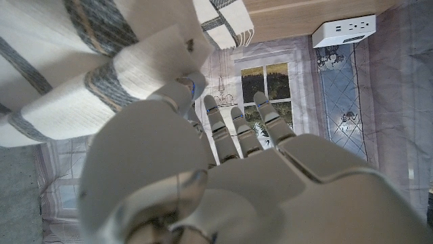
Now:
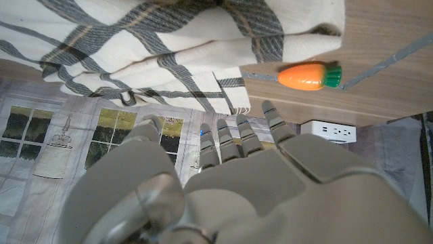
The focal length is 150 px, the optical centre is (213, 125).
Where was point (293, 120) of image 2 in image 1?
[302, 31]
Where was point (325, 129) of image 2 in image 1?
[338, 28]
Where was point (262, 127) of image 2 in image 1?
[271, 50]
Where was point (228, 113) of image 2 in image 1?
[233, 45]
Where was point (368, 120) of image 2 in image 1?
[390, 0]
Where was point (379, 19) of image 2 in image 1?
out of view
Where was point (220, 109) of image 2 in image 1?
[223, 42]
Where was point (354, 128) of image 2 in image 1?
[373, 17]
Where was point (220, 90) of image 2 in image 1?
[217, 14]
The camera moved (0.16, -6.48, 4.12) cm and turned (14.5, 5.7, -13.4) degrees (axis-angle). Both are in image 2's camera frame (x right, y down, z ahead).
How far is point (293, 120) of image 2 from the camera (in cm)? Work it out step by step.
In image 1: (302, 31)
Lens distortion: small, but non-square pixels can throw off triangulation
Estimated depth ≈ 53.4 cm
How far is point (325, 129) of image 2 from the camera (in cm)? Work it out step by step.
In image 1: (338, 28)
Lens distortion: small, but non-square pixels can throw off triangulation
Estimated depth ≈ 48.8 cm
